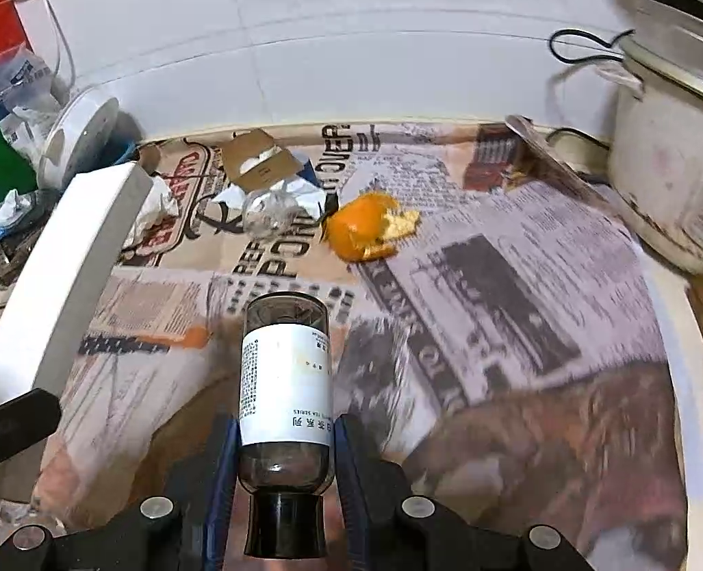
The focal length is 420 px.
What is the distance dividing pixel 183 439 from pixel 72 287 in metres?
0.182

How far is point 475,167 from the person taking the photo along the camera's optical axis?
515 millimetres

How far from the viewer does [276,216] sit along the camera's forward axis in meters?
0.456

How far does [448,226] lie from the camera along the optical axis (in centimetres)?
42.7

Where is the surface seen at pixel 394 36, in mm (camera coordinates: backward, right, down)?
(-473, 67, -318)

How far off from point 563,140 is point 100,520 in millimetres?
654

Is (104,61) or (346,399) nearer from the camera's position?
(346,399)

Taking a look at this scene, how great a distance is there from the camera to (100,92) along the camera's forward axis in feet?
1.662

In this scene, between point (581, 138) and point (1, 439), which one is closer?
point (1, 439)

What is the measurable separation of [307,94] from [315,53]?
0.210 feet

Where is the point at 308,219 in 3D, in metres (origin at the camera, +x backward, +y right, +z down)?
(-0.460, -0.046, -0.073)

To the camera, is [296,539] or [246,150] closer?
[296,539]

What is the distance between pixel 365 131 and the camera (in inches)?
21.82

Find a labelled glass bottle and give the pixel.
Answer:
(286, 378)

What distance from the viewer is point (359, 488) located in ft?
0.265

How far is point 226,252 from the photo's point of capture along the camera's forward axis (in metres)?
0.431

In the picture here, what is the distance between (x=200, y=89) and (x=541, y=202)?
49.6cm

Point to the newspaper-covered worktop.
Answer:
[532,296]

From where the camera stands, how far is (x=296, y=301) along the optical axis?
122 mm
